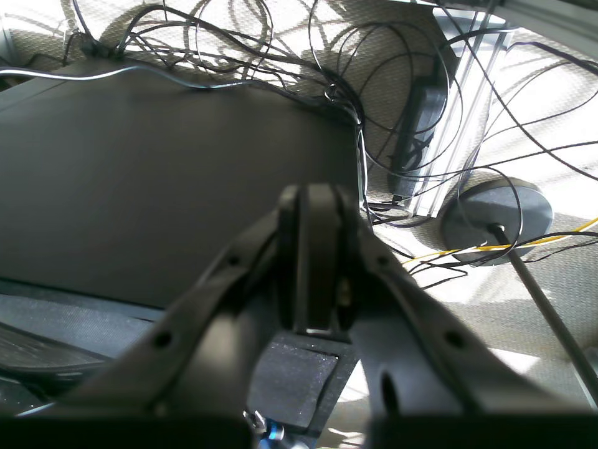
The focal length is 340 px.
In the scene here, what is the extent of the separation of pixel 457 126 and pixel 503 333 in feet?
2.252

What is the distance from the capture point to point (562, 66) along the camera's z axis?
1.750ft

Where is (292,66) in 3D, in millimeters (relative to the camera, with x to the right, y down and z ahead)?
(-11, -274, 590)

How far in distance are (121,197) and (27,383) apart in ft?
0.654

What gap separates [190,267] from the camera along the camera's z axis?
0.859 feet

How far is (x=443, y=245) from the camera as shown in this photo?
0.756 m

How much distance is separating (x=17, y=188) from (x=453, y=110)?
22.80 inches

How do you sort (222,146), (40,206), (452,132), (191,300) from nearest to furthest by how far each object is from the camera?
(191,300)
(40,206)
(222,146)
(452,132)

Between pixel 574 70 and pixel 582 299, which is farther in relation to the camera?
pixel 582 299

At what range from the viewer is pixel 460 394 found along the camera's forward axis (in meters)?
0.051

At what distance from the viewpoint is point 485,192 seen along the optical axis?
2.190 ft

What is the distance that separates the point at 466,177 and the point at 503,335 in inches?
22.31

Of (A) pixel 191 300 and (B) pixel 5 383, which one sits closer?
(A) pixel 191 300

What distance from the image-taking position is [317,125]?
523 millimetres

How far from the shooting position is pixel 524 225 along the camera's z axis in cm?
69.4

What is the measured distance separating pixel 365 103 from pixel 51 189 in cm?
48.4

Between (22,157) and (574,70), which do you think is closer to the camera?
(22,157)

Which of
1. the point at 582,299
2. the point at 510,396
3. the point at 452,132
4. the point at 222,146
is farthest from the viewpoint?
the point at 582,299

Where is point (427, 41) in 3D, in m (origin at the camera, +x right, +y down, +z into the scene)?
(0.200, -0.286, 0.522)

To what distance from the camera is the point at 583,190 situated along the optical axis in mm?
649

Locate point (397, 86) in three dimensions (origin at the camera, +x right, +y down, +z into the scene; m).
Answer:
(0.168, -0.235, 0.573)

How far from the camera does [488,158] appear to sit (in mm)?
638

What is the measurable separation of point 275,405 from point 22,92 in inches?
19.55
